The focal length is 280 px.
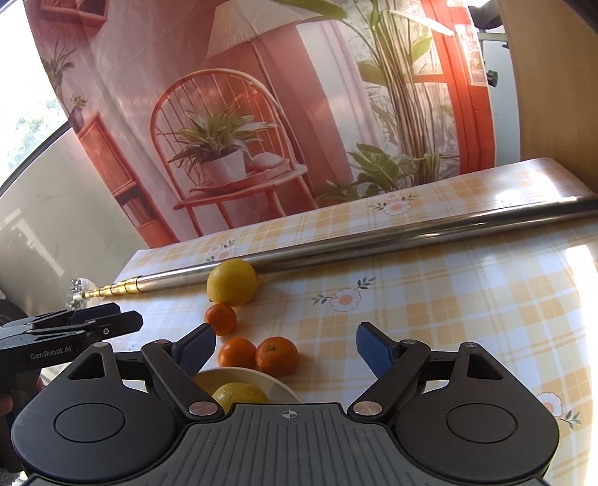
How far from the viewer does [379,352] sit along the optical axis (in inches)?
4.11

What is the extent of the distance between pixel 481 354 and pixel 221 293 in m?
0.264

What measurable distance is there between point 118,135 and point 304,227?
28.75 inches

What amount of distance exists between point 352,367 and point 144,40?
0.837 m

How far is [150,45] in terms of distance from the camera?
0.496 meters

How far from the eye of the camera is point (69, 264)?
109.2 cm

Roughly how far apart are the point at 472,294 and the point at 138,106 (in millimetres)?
872

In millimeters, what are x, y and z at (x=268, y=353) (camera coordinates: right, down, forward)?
(-15, 77, 225)

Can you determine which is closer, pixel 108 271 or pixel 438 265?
pixel 438 265

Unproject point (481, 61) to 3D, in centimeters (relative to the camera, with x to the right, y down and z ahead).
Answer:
(42.0, -42.9, 37.0)

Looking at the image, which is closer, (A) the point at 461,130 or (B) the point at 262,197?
(A) the point at 461,130

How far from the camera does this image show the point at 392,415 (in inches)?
2.19

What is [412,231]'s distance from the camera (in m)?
0.271

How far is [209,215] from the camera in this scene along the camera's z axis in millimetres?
878

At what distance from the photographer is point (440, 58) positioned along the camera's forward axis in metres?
0.406

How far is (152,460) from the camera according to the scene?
3.7 centimetres

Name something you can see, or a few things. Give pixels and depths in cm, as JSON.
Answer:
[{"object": "big lemon", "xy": [232, 282], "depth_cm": 29.8}, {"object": "bowl", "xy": [278, 385], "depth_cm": 19.9}, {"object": "tabletop", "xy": [448, 318], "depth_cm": 20.8}, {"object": "long metal pole", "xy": [373, 245], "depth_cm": 29.0}]

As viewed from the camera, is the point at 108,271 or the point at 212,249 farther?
the point at 108,271
